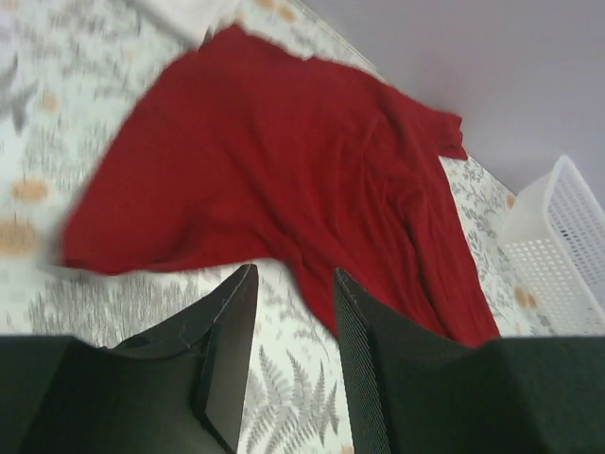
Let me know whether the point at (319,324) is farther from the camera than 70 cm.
No.
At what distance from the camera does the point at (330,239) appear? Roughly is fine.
42 cm.
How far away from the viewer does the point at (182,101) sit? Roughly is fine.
37 cm.
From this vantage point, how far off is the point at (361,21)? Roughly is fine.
59 cm.
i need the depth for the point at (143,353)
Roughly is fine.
7 cm.
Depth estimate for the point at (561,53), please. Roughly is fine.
56 cm.
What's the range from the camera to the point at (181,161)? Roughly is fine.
36 cm.
